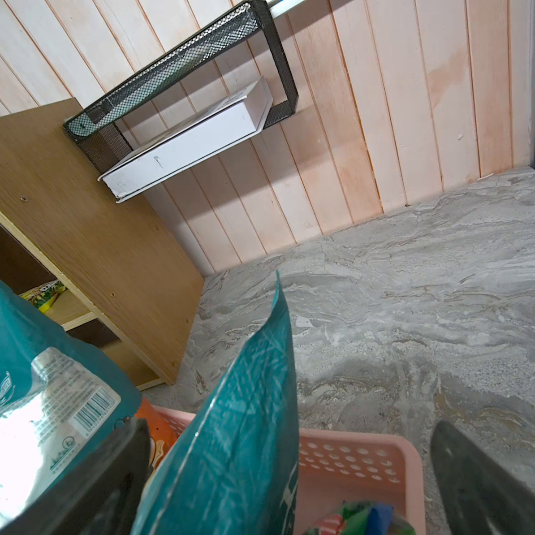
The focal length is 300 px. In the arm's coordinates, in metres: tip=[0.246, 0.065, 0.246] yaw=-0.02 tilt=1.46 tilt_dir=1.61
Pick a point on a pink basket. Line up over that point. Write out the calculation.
Pink basket: at (352, 465)
Where the gripper would land: (362, 525)
Error right in the picture ≈ -0.032 m
Error up in the picture ≈ 0.079 m
Picture right, in the arm's axes = (cos(yaw), sin(yaw)) = (cos(-0.02), sin(-0.02)) = (1.000, -0.020)
Picture up, in the arm's axes = (-sin(yaw), cos(yaw)) = (0.020, 1.000)
Move = error right × picture right + error up × picture up = -0.032 × (1.000, -0.020) + 0.079 × (0.020, 1.000) = (-0.030, 0.080) m
Target = tip + move = (0.246, 0.065) + (-0.030, 0.080) = (0.216, 0.145) m
Length of the move = √((-0.030)² + 0.080²) = 0.085 m
Lined up before the move (within 0.02 m)? 0.085 ≥ 0.02, so no
